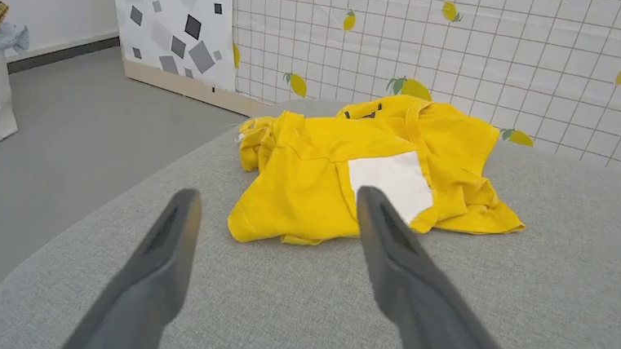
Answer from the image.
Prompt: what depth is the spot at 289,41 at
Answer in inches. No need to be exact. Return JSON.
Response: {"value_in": 44}

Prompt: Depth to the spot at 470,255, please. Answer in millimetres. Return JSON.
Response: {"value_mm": 306}

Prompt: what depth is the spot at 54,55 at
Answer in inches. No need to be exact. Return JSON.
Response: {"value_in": 65}

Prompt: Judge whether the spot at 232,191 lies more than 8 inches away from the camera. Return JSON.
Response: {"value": true}

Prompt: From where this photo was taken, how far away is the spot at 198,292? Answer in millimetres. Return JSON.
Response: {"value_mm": 264}

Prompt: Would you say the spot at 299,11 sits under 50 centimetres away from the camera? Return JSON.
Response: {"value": false}

